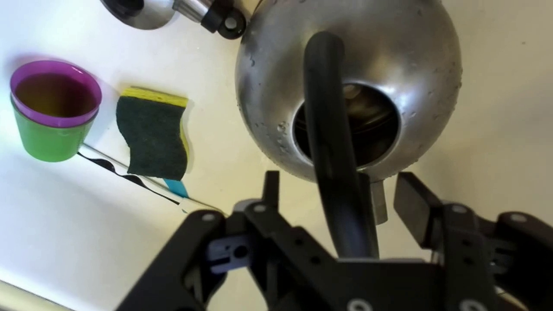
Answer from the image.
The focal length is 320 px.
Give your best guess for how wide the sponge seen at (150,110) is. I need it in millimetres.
70mm

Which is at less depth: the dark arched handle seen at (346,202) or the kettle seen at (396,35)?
the dark arched handle

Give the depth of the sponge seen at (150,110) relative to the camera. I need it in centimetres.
35.3cm

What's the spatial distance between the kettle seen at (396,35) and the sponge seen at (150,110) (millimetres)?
267mm

